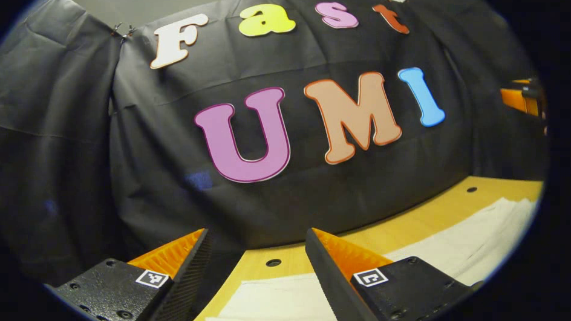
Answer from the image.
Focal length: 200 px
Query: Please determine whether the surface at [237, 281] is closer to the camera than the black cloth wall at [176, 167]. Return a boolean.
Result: true
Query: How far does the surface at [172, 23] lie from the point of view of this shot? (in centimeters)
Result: 55.4 cm
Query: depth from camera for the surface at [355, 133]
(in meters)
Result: 0.607 m
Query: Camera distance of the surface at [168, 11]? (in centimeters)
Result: 61.8 cm
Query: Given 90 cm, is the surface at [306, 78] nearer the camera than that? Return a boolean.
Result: true
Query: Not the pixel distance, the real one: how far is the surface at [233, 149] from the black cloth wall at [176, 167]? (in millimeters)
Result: 216 mm
